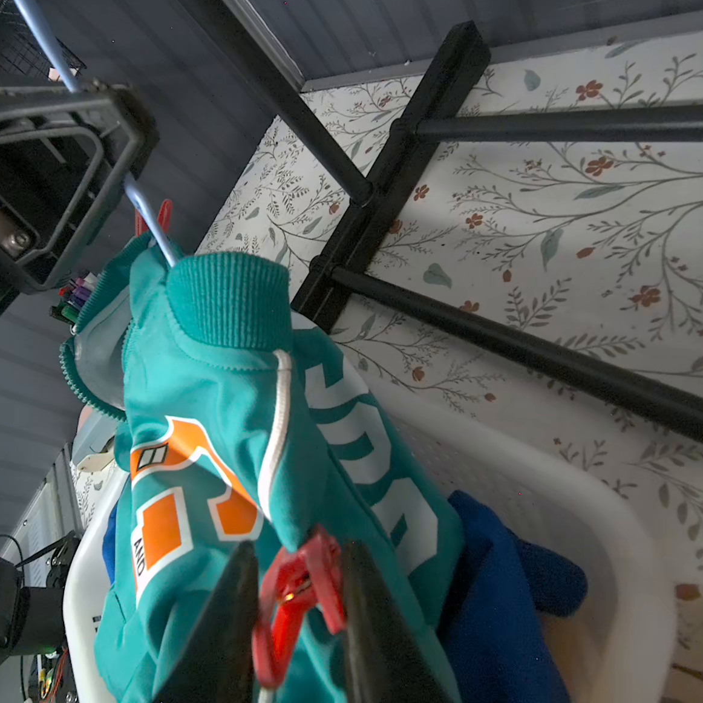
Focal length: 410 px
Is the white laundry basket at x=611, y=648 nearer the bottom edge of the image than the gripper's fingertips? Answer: Yes.
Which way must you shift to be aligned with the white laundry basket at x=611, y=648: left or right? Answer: Pretty sure it's right.
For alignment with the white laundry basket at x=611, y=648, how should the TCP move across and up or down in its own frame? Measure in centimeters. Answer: The gripper should go 9.4 cm right and 5.0 cm down.
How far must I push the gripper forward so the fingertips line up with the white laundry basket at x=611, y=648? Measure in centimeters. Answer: About 1.0 cm along the axis.
